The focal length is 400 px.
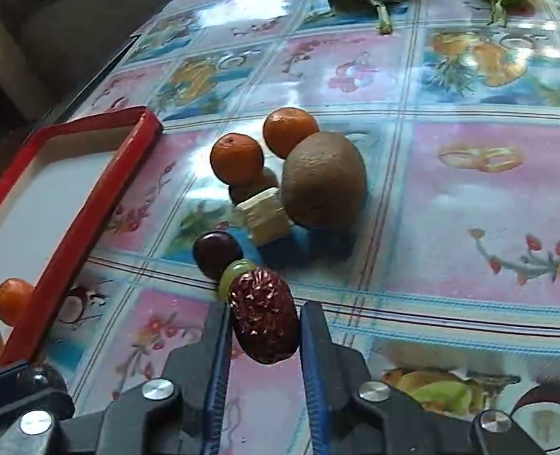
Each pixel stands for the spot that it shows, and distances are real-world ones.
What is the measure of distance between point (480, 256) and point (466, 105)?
0.399 ft

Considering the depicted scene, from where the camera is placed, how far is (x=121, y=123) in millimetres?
364

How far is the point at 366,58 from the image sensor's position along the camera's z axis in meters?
0.322

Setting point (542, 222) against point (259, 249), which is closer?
point (542, 222)

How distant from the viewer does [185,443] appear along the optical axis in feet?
0.220

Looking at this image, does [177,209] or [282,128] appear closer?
[282,128]

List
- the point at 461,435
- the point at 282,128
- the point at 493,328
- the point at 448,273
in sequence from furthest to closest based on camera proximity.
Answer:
the point at 282,128, the point at 448,273, the point at 493,328, the point at 461,435

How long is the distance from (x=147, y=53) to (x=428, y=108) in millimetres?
432

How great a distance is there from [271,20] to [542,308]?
0.434 m

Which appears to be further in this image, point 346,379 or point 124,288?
point 124,288

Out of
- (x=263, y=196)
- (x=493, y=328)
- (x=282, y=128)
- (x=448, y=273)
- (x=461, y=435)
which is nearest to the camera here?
(x=461, y=435)

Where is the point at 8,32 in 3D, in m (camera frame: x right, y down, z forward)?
(-1.341, -0.964, 1.483)

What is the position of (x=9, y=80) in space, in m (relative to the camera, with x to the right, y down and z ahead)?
(-1.293, -0.699, 1.515)

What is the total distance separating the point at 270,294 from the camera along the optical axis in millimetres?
114

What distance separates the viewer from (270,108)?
1.044 ft

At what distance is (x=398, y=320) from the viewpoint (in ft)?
0.588

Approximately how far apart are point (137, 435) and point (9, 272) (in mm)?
323

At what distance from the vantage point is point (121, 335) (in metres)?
0.225

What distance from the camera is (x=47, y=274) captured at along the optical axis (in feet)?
0.789

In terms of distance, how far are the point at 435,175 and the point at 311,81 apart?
152 millimetres

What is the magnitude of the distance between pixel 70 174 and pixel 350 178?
0.996 feet

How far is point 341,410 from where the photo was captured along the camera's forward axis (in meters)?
0.074

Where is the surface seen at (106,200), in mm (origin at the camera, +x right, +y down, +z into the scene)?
(-134, -21, 290)
